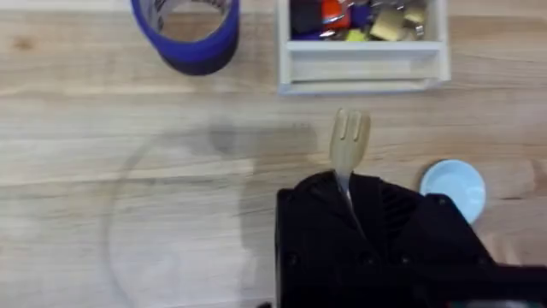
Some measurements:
Query: Identify the one closer to the camera: the point at (485, 49) or the fork at (349, 146).
Result: The fork at (349, 146) is the nearer one.
Query: Which one is farther, camera-wise: the point at (466, 121) or the point at (77, 293)?
Result: My answer is the point at (466, 121).
Query: quick q: the point at (158, 231) under 19 centimetres from the cam? Reply YES or NO.
Result: NO
